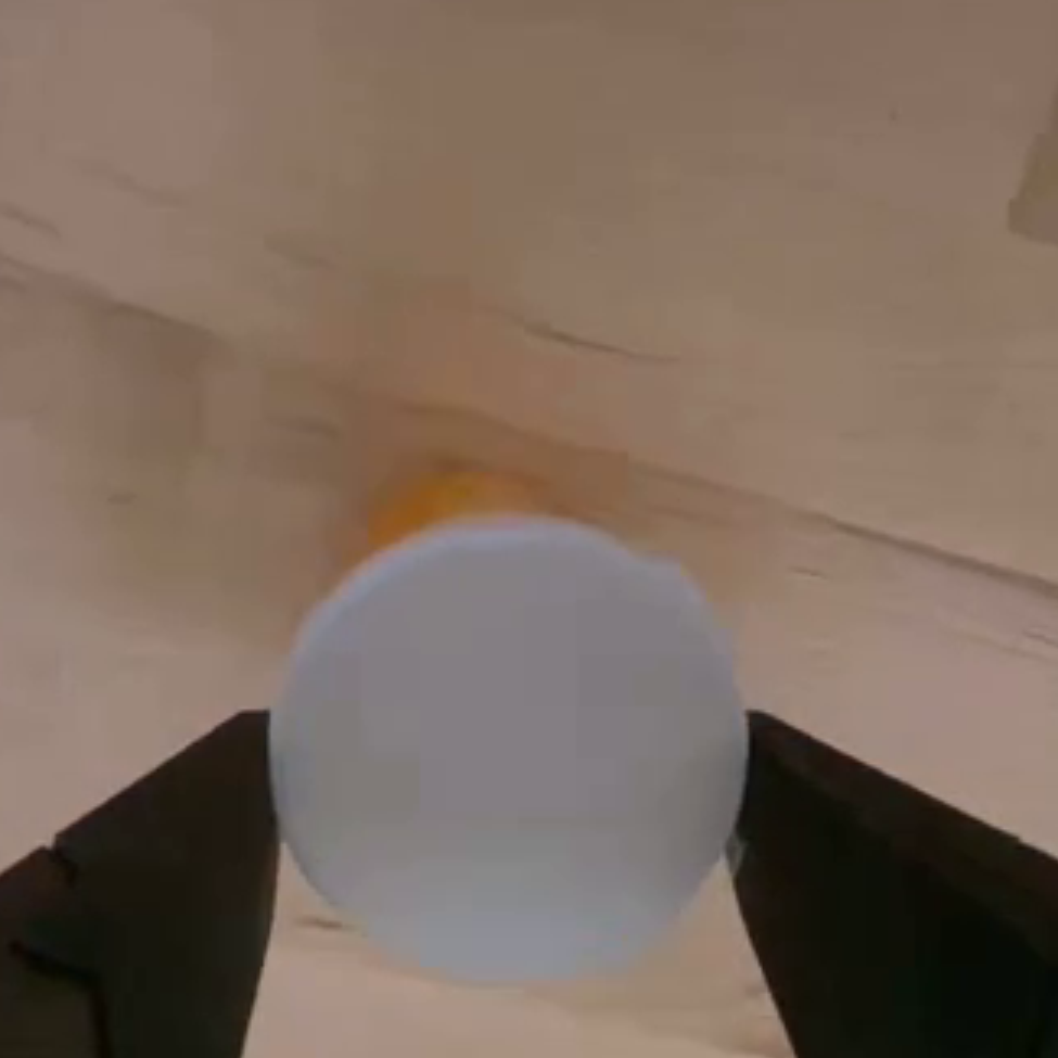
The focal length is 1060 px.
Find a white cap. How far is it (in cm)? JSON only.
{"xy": [509, 747], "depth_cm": 9.6}
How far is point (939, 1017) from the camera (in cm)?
6.9
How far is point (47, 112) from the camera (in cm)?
14.4
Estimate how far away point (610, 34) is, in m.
0.143
